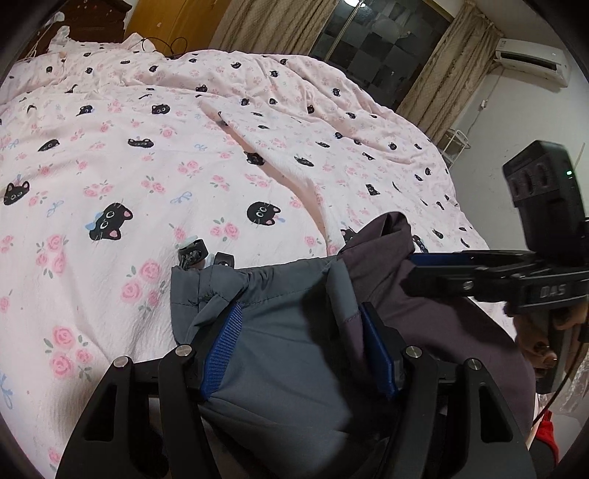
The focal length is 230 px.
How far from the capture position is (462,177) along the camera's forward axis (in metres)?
1.500

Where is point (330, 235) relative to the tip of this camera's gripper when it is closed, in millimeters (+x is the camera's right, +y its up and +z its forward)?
(31, 45, 62)

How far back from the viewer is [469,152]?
1.440 metres

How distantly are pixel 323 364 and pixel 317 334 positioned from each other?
0.70 inches

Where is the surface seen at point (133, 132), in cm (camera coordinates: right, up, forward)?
(-19.2, 13.8, 18.9)

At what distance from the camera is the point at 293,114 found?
22.09 inches

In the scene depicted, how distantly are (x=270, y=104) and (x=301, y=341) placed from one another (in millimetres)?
634

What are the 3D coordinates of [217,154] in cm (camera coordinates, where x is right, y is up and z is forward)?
(-8.7, 10.4, 22.6)

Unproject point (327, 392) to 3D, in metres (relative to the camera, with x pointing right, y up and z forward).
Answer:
(0.015, -0.068, 0.090)

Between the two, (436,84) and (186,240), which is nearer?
(186,240)

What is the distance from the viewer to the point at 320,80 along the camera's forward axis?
0.591 metres

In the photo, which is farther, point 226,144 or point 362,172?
point 362,172

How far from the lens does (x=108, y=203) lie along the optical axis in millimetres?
110

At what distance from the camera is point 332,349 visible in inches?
4.30

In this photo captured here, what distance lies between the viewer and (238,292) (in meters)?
0.106

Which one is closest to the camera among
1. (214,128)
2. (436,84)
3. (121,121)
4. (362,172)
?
(121,121)

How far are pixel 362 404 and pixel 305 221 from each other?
15.0 cm

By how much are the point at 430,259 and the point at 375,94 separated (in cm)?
208.3

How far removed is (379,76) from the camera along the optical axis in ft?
4.763

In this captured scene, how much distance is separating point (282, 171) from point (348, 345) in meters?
0.212

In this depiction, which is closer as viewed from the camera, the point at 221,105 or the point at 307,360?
the point at 307,360

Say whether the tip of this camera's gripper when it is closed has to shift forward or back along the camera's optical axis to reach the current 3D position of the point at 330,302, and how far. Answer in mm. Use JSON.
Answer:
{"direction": "back", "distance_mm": 22}

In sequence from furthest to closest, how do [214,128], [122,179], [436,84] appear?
1. [436,84]
2. [214,128]
3. [122,179]

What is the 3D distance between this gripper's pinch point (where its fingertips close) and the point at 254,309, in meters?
0.028

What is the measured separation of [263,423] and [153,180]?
17.9cm

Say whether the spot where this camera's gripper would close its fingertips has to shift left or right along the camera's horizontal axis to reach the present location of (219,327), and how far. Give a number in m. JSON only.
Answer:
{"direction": "left", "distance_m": 0.031}

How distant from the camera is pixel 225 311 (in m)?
0.096
